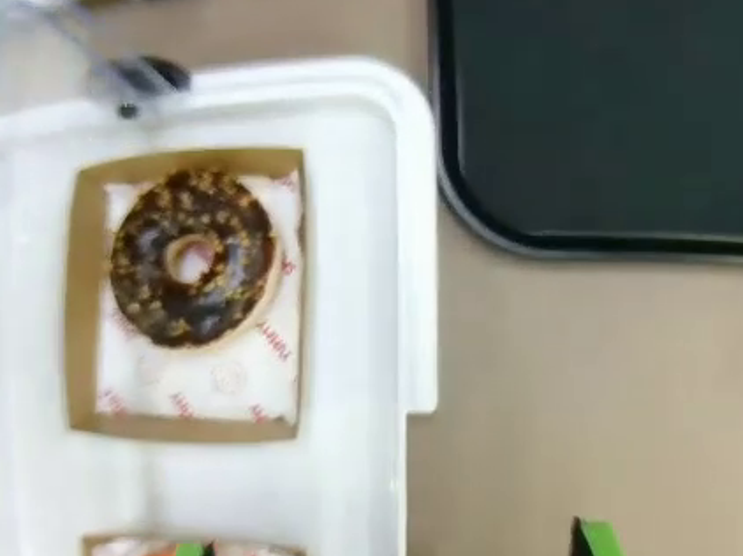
Q1. Would you mind estimating how wide the nut donut near (198, 206) is?
A1. 90mm

Q2. Please compute the straight-line distance between the shallow brown cardboard holder near (277, 162) and the nut donut near (198, 206).
A2. 47mm

